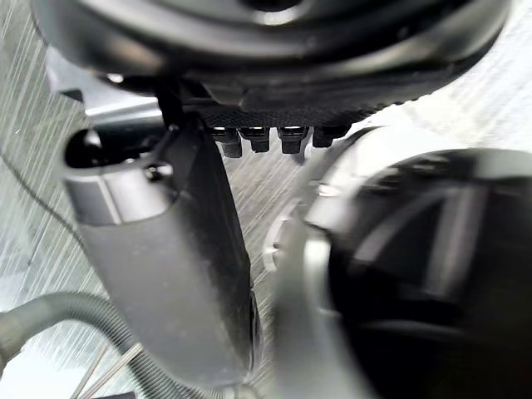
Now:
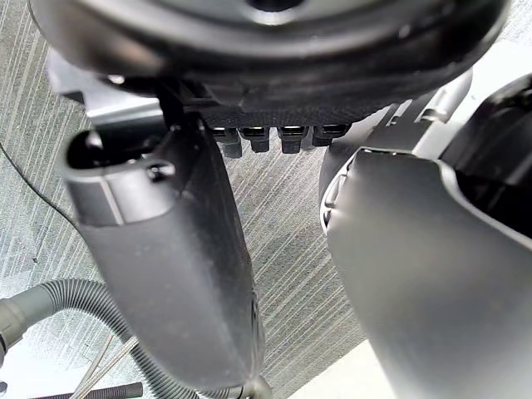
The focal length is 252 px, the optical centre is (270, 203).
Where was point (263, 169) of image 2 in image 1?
[257, 181]
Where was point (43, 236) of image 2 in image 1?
[39, 239]
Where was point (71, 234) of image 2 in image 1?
[67, 238]
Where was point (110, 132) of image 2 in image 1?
on the gripper
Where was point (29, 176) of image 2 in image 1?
[27, 180]
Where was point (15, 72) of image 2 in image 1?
[16, 79]
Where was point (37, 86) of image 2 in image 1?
[38, 94]
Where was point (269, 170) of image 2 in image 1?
[263, 183]
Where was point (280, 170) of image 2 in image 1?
[274, 183]
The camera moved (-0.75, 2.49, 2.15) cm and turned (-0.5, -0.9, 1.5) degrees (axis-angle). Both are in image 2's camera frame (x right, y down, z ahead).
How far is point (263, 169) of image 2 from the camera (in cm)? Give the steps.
Match in image 1: (257, 181)
Lens distortion: small
Without the rotation = (257, 181) rotated by (0.5, 0.9, -1.5) degrees = (260, 179)
Disparity in y = 179 - 169 = 10 px
Pixels from centre = 179 - 203 = -24 px
Depth = (focal length * move down - pixels from centre * move ahead) / disparity = (252 * 2.49 - (-24) * 2.15) / 10 = (627.48 - (-51.6)) / 10 = 679.08 / 10 = 67.9 cm
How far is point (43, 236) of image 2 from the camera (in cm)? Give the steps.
Match in image 1: (39, 239)
Lens distortion: small
Without the rotation = (39, 239) rotated by (0.5, 0.9, -1.5) degrees = (47, 242)
Disparity in y = 242 - 236 = 6 px, too small to triangulate
Estimated depth ~ 84.9 cm
